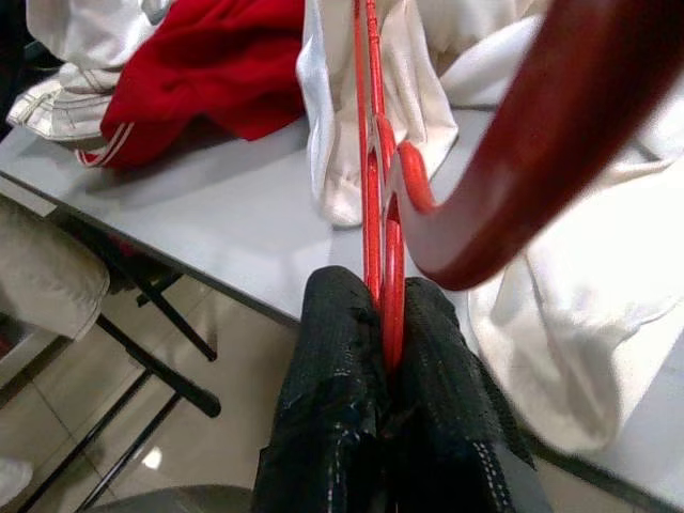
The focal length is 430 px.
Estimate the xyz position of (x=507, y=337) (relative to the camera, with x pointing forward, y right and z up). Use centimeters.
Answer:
(14.1, 5.4, -2.7)

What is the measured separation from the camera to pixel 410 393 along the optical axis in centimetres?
6.2

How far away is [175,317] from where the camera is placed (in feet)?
3.353

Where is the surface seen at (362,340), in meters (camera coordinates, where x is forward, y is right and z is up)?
(0.066, 0.003, -0.013)

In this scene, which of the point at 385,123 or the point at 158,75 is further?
the point at 158,75

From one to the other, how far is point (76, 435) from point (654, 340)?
1.302 meters

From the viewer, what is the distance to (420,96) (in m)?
0.245

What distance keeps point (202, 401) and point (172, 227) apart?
2.714 ft

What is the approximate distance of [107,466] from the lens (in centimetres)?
99.2

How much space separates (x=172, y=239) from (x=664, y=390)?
0.870ft

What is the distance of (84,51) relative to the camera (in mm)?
381

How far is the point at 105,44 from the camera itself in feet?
1.265

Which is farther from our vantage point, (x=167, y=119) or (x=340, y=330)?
(x=167, y=119)

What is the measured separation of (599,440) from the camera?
11.9cm

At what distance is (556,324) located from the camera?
0.140 m

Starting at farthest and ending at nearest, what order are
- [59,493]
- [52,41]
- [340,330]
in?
[59,493]
[52,41]
[340,330]

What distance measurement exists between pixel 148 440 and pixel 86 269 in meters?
0.447

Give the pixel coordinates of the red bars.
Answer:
(372, 182)
